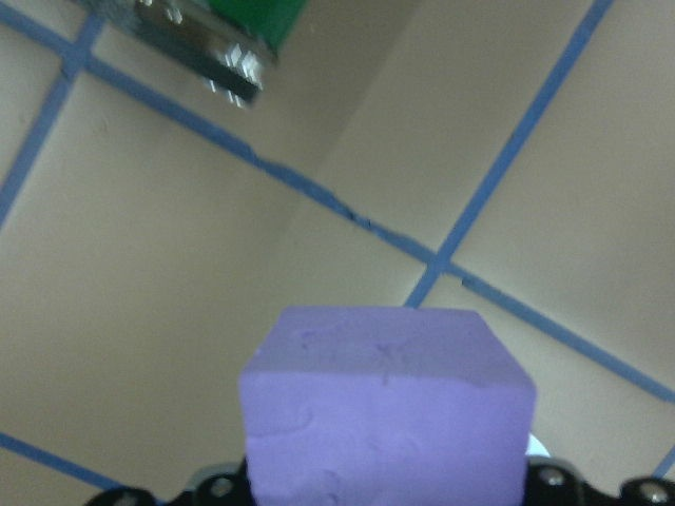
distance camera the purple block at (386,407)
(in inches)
3.9
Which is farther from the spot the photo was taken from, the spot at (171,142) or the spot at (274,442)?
spot at (171,142)
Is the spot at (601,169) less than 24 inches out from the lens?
Yes.
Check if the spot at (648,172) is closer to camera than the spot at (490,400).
No.
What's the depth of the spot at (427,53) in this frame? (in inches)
11.2
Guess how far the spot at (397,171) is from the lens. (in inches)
11.8
